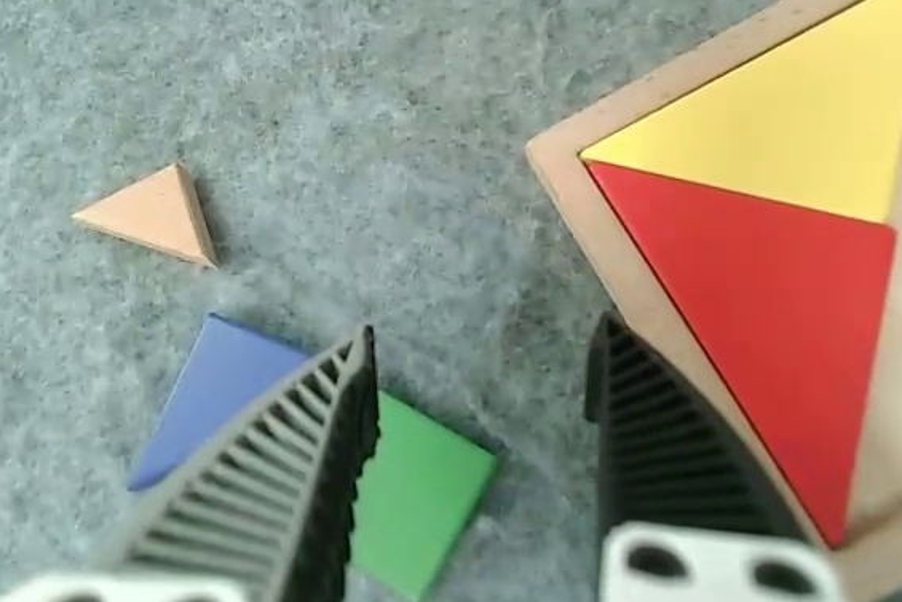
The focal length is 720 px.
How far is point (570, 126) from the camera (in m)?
0.178
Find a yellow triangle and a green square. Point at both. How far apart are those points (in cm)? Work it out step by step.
Yellow triangle: pixel (799, 126), depth ≈ 16.4 cm
Green square: pixel (425, 476), depth ≈ 15.6 cm
Difference in the image plane ≈ 11.4 cm
Depth difference = 16.4 − 15.6 = 0.8 cm
Total distance = √(difference in the image plane² + depth difference²) = √(11.4² + 0.8²) = 11.4 cm
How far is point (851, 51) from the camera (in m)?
0.165
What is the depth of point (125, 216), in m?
0.197
